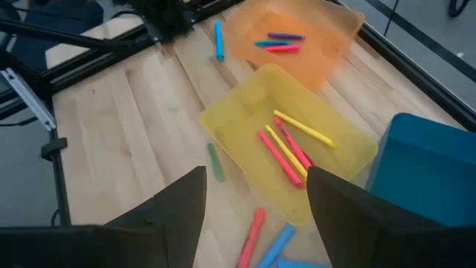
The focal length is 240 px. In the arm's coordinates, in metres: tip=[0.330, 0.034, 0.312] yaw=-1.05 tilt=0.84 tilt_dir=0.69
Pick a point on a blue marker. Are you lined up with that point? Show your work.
Blue marker: at (278, 246)
Going straight down, the gripper lands at: (278, 234)
Error right in the picture ≈ -0.001 m
Error up in the picture ≈ -0.018 m
Picture right, in the arm's axes = (cos(yaw), sin(yaw)) = (cos(-1.05), sin(-1.05)) = (0.498, -0.867)
Picture up, in the arm's axes = (-sin(yaw), cos(yaw)) = (0.867, 0.498)
Move = error right × picture right + error up × picture up = -0.001 × (0.498, -0.867) + (-0.018) × (0.867, 0.498) = (-0.016, -0.008) m
New position = tip + move = (0.330, 0.034) + (-0.016, -0.008) = (0.314, 0.026) m
Distance to move = √((-0.016)² + (-0.008)²) = 0.018 m
Lined up (within 0.02 m)? 0.018 < 0.02, so yes
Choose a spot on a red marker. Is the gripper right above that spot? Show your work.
Red marker: at (258, 218)
Going straight down, the gripper lands at: (278, 234)
Error right in the picture ≈ -0.031 m
Error up in the picture ≈ 0.025 m
Picture right, in the arm's axes = (cos(yaw), sin(yaw)) = (cos(-1.05), sin(-1.05)) = (0.498, -0.867)
Picture up, in the arm's axes = (-sin(yaw), cos(yaw)) = (0.867, 0.498)
Move = error right × picture right + error up × picture up = -0.031 × (0.498, -0.867) + 0.025 × (0.867, 0.498) = (0.006, 0.039) m
New position = tip + move = (0.330, 0.034) + (0.006, 0.039) = (0.336, 0.073) m
Distance to move = √(0.006² + 0.039²) = 0.039 m
Lined up (within 0.02 m)? 0.039 ≥ 0.02, so no
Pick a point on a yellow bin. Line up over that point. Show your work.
Yellow bin: at (236, 116)
Going straight down, the gripper lands at: (278, 234)
Error right in the picture ≈ -0.069 m
Error up in the picture ≈ 0.231 m
Picture right, in the arm's axes = (cos(yaw), sin(yaw)) = (cos(-1.05), sin(-1.05)) = (0.498, -0.867)
Picture up, in the arm's axes = (-sin(yaw), cos(yaw)) = (0.867, 0.498)
Move = error right × picture right + error up × picture up = -0.069 × (0.498, -0.867) + 0.231 × (0.867, 0.498) = (0.166, 0.175) m
New position = tip + move = (0.330, 0.034) + (0.166, 0.175) = (0.496, 0.209) m
Distance to move = √(0.166² + 0.175²) = 0.241 m
Lined up already (within 0.02 m)? 0.241 ≥ 0.02, so no
